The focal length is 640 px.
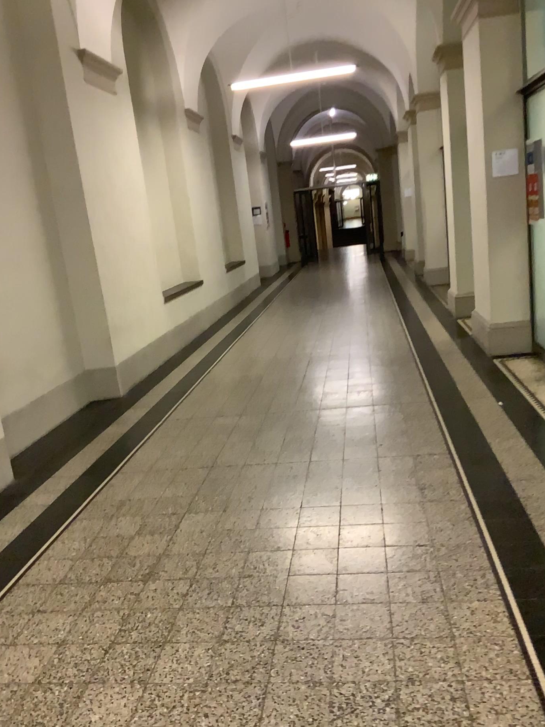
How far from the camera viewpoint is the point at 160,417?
4936 millimetres

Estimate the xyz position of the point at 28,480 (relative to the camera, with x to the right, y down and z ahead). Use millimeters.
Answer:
(-1516, 728, 3972)

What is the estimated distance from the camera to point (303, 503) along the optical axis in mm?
3238

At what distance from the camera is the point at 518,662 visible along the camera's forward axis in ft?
6.48

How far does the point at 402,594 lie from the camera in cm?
239

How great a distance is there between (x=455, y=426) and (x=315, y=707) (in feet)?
8.16

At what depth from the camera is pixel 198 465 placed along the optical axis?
3908 millimetres

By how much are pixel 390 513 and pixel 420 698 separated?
1.18m

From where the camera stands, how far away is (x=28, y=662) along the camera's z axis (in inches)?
89.4

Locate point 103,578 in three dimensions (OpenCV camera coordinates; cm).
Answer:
(-73, 93, 275)

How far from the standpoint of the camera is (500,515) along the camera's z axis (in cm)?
286

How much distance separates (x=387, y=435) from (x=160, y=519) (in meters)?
1.57

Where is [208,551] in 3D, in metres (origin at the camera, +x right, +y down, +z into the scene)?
(-0.29, 0.85, 2.88)

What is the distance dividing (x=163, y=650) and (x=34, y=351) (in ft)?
10.6

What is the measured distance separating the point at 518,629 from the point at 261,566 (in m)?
1.04

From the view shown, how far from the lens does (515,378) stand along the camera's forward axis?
4809 mm

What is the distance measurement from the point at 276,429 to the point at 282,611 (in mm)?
2058

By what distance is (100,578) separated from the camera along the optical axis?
2749 mm
